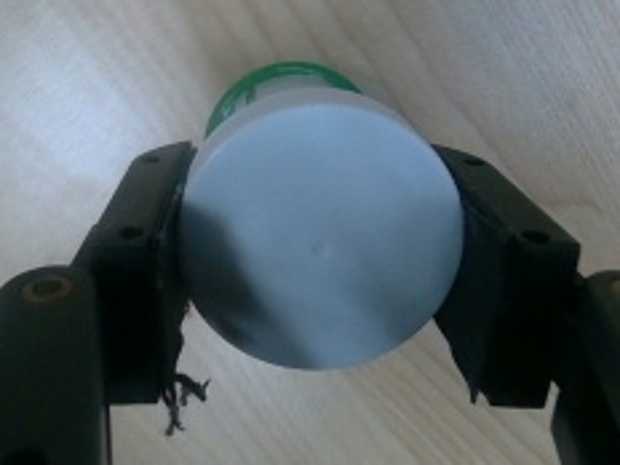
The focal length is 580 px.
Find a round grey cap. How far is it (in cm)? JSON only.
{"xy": [319, 233], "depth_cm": 7.9}
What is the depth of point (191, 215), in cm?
8.0
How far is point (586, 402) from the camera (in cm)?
6.6
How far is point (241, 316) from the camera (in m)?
0.082
